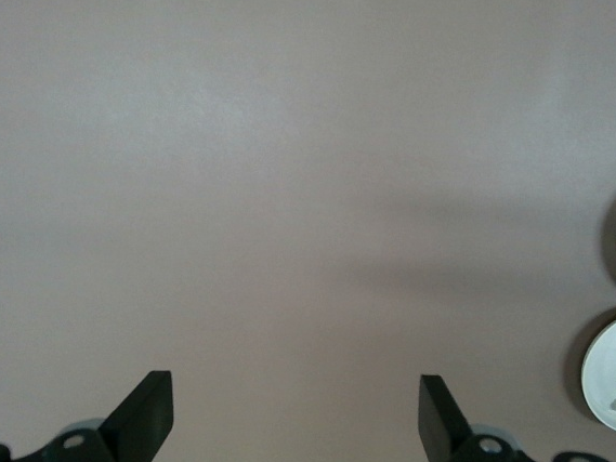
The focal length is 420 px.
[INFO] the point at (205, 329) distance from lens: 61.4 centimeters
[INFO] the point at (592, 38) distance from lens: 52.4 centimeters
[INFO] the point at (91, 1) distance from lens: 54.5 centimeters
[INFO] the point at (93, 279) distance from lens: 60.9 centimeters
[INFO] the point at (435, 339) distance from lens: 60.1 centimeters
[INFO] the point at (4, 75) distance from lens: 56.5 centimeters
